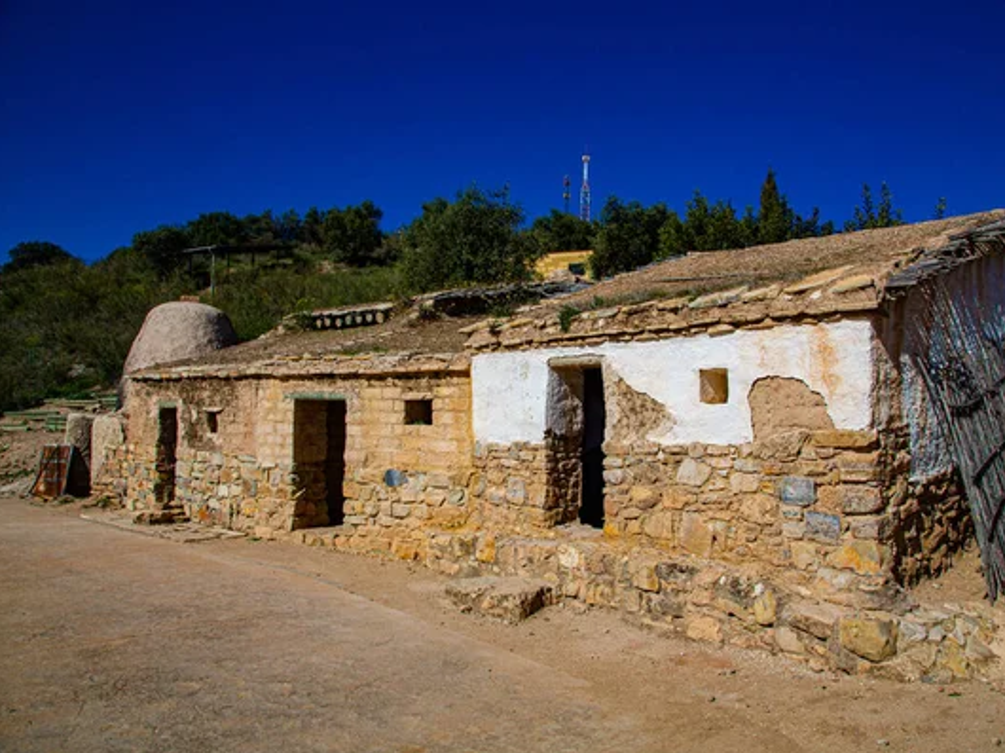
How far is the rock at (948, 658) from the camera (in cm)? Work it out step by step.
Endpoints: (950, 638), (950, 683)
Actual span ≈ 29.5 cm
Span in the image = 683 − 638 = 45 px
Focal length ≈ 750 px
Distance from the camera = focal length × actual span / span in the image = 750 × 29.5 / 45 = 491.7 cm
